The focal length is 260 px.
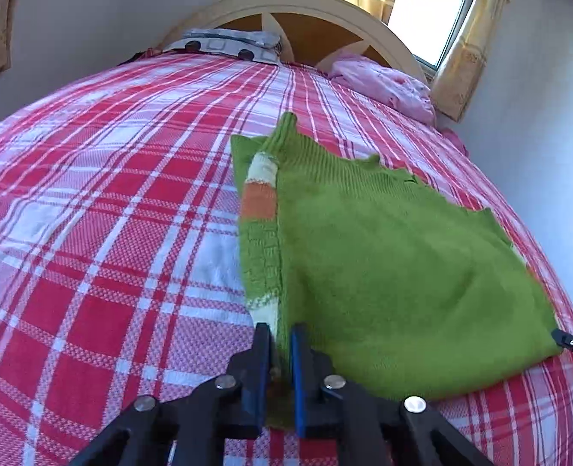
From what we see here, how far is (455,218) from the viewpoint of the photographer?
0.302 metres

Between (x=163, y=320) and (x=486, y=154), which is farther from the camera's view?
(x=486, y=154)

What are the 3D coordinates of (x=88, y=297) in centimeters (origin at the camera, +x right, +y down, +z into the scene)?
(-11.0, 3.2, 11.1)

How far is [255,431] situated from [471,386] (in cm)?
15.6

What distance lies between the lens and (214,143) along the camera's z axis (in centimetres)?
27.1

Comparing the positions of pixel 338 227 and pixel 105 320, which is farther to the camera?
pixel 338 227

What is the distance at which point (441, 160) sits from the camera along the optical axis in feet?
1.932

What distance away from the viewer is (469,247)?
232 millimetres

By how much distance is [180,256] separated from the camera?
152 mm

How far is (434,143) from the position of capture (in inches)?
29.94

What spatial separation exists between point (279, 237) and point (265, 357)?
7.8 cm

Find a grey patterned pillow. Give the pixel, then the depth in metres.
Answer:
[227,44], 1.028 metres

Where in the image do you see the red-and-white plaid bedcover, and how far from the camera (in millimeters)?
(95, 272), 124 millimeters

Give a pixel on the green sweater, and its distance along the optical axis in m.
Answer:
(395,279), 0.162 m

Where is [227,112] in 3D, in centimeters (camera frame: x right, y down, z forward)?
(-8.5, -18.0, 35.2)

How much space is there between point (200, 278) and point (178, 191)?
0.089m

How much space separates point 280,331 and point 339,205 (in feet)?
0.401

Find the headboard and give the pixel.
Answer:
(288, 15)

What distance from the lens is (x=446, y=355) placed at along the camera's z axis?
0.132m

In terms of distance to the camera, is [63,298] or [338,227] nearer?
[63,298]

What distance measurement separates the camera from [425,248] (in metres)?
0.198
